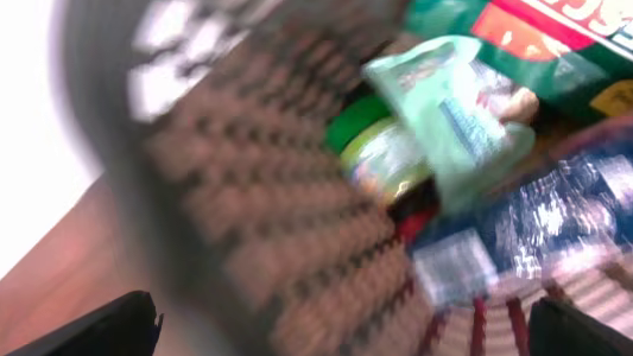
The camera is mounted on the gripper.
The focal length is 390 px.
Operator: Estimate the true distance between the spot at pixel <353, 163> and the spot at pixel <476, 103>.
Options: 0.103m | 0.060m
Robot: 0.103m
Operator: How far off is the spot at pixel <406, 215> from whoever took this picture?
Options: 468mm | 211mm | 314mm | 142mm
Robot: 314mm
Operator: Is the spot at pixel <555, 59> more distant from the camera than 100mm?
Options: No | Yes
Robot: Yes
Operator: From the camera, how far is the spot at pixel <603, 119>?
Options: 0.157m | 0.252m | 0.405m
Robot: 0.252m
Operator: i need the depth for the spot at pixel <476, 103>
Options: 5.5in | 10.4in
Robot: 10.4in
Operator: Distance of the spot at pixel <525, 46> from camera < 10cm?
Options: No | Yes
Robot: No
